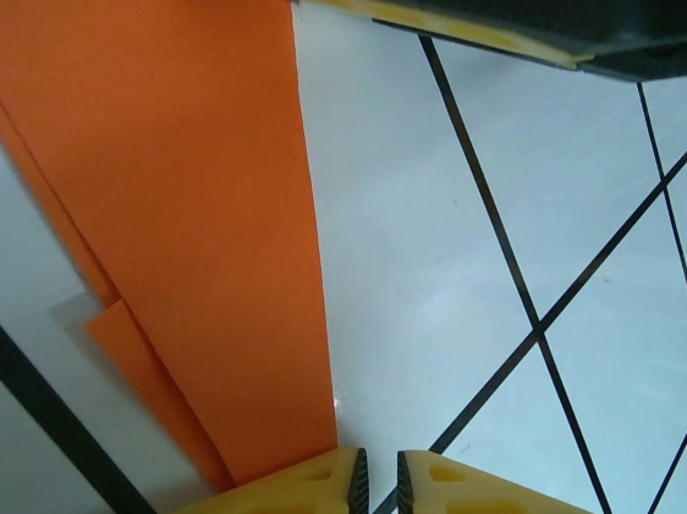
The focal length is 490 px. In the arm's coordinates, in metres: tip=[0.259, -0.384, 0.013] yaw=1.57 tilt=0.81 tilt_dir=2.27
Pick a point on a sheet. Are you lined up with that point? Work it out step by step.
Sheet: at (193, 183)
Going straight down, the gripper lands at: (360, 463)
Offset right in the image ≈ -0.034 m
Offset up in the image ≈ 0.052 m
Image right, in the arm's axes = (cos(yaw), sin(yaw)) = (cos(1.57), sin(1.57)) = (0.001, 1.000)
Image up, in the arm's axes = (-sin(yaw), cos(yaw)) = (-1.000, 0.001)
Move = offset right * image right + offset up * image up = -0.034 * (0.001, 1.000) + 0.052 * (-1.000, 0.001) = (-0.052, -0.034) m
Goal = tip + move = (0.259, -0.384) + (-0.052, -0.034) = (0.207, -0.418) m
Length of the move = sqrt((-0.052)^2 + (-0.034)^2) = 0.062 m
Lined up (within 0.02 m)? 0.062 >= 0.02, so no
